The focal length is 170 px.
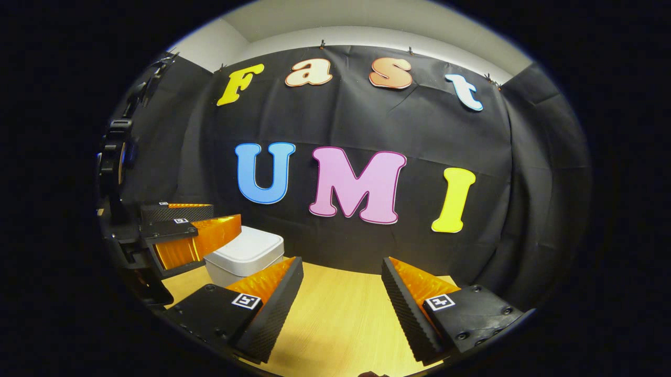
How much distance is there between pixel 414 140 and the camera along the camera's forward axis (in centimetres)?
57.4

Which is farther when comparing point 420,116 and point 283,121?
point 283,121

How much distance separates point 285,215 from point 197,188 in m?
0.579

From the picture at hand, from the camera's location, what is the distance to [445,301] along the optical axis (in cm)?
5.6

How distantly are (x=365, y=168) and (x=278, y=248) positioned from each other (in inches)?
16.76

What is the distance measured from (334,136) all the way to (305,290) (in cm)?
70.6

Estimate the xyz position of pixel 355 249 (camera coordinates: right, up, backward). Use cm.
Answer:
(7.3, -27.2, -67.3)

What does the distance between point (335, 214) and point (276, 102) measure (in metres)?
0.657

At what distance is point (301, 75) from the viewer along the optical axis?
24.68 inches

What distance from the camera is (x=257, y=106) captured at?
2.128ft

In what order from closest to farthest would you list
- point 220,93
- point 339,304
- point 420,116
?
point 339,304 → point 420,116 → point 220,93

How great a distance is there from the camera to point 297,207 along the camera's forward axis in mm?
673

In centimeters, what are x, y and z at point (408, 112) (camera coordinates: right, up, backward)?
(29.0, 38.0, -57.1)

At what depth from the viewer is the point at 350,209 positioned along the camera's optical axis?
63.0cm

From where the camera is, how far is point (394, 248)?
636 mm

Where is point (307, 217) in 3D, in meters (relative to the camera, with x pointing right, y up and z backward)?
(-0.128, -0.113, -0.674)

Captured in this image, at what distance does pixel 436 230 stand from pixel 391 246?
205 mm

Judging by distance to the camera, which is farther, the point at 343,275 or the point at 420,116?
the point at 343,275

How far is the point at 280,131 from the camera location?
0.659 m

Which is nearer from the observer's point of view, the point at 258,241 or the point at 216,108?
the point at 258,241

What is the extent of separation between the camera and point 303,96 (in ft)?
2.078

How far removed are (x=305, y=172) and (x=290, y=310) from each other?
596 mm

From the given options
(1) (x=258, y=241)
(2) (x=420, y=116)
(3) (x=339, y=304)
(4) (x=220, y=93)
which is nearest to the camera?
(1) (x=258, y=241)
